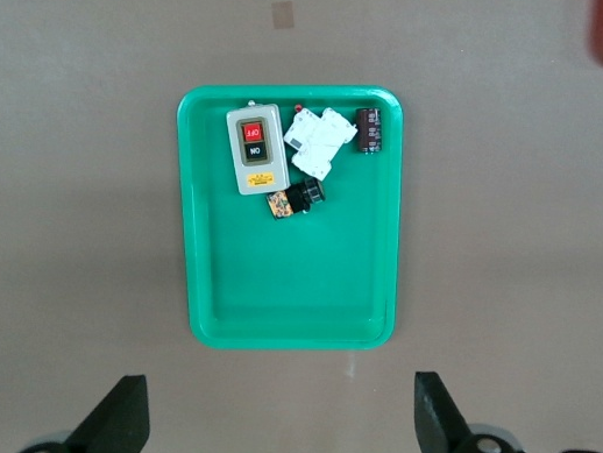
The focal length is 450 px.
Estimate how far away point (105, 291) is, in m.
0.603
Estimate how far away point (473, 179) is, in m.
0.568
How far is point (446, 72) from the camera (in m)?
0.539
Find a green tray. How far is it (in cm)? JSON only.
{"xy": [302, 281], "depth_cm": 59.7}
